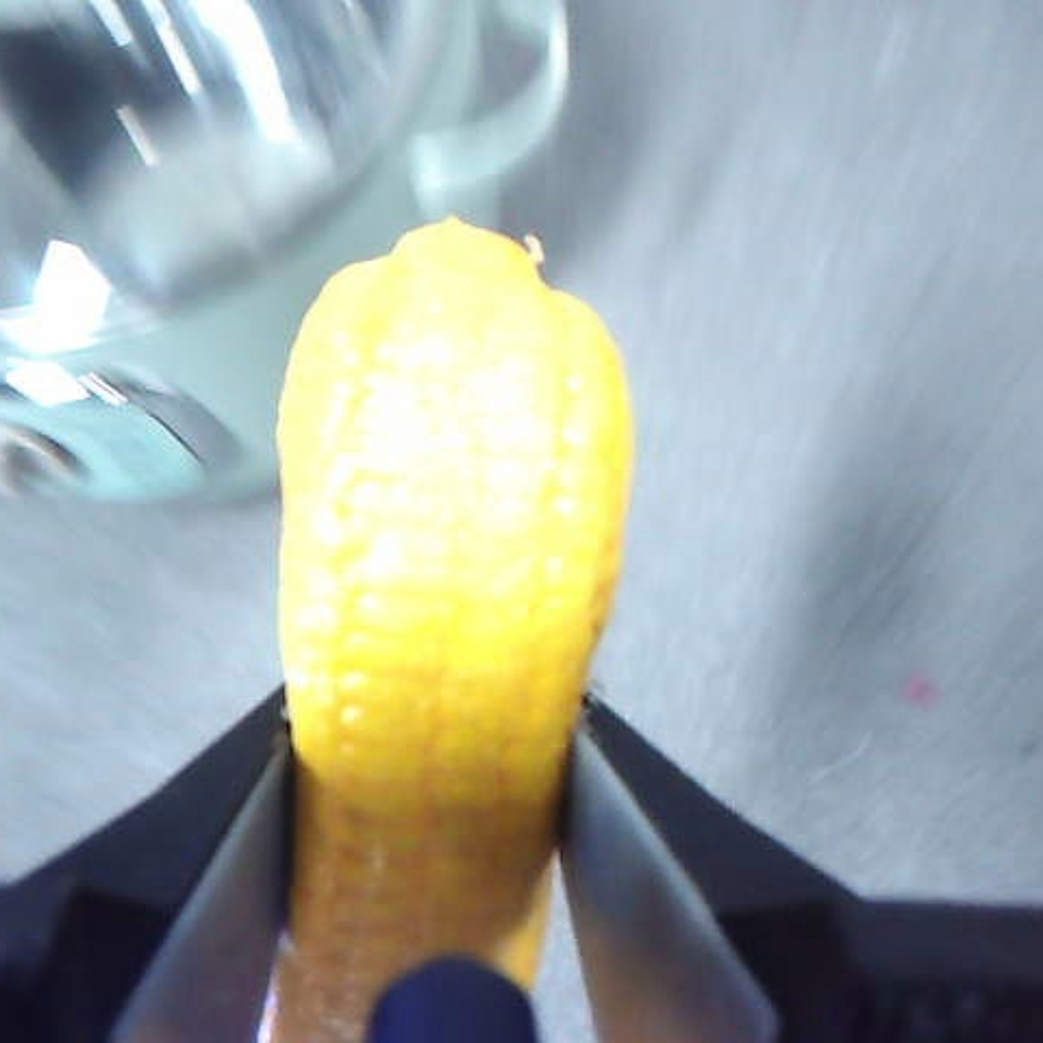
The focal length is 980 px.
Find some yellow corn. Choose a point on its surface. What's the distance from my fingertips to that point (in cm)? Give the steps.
Where the fingertips would meet: at (449, 753), depth ≈ 12.3 cm
Yellow corn: at (455, 413), depth ≈ 9.9 cm
Forward = object depth - fingertip depth = 9.9 - 12.3 = -2.4 cm
Right of the fingertips ≈ 0.0 cm
Down from the fingertips ≈ -4.0 cm
Straight-line distance = √(forward² + right² + down²) = √((-2.4)² + 0.0² + (-4.0)²) = 4.7 cm
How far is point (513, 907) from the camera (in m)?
0.112
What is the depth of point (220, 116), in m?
0.388
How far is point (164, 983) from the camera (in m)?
0.074
